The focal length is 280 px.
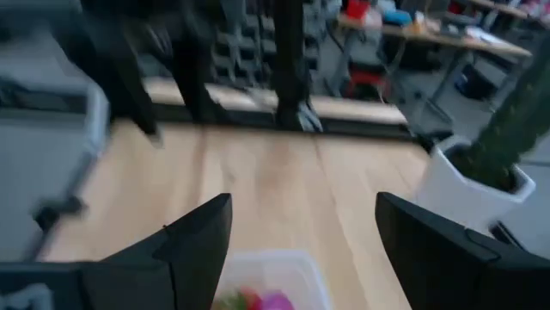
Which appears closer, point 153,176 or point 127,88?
point 127,88

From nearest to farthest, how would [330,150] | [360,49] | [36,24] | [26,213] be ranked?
[36,24], [26,213], [330,150], [360,49]

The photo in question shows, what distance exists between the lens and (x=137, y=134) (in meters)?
0.555

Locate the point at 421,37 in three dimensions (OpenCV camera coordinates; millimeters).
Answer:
(1162, -947, 2209)

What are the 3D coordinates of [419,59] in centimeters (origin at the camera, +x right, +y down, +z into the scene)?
(150.9, -101.0, 290.7)

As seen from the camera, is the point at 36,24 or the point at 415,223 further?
the point at 36,24

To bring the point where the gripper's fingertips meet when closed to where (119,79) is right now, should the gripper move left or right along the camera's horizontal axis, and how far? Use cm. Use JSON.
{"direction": "left", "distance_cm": 11.4}

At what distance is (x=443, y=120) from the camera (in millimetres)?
2769

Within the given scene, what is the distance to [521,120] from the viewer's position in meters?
0.365

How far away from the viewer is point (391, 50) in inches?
108.50

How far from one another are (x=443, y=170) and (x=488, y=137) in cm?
7.5

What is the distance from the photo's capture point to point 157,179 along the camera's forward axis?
477mm

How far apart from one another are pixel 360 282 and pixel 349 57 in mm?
2523

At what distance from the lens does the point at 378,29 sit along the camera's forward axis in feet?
7.007

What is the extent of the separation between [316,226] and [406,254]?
15.16 inches

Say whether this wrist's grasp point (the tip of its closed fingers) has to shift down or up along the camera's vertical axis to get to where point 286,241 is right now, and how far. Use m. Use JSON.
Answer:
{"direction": "down", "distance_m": 0.112}

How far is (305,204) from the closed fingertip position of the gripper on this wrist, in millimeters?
391

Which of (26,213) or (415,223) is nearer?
(415,223)

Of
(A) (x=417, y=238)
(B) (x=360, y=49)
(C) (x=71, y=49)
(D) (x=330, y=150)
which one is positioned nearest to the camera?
(A) (x=417, y=238)

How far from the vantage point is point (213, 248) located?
8.3 cm

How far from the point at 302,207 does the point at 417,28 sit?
234.4 centimetres

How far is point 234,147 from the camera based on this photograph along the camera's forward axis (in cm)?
57.8

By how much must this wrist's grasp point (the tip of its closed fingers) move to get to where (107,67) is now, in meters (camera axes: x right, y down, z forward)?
(-0.119, -0.076, 0.069)

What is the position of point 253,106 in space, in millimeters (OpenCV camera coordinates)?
(-56, -122, 687)

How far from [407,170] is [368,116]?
0.195 m

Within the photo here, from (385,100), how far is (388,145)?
2383mm

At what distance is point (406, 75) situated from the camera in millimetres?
3038
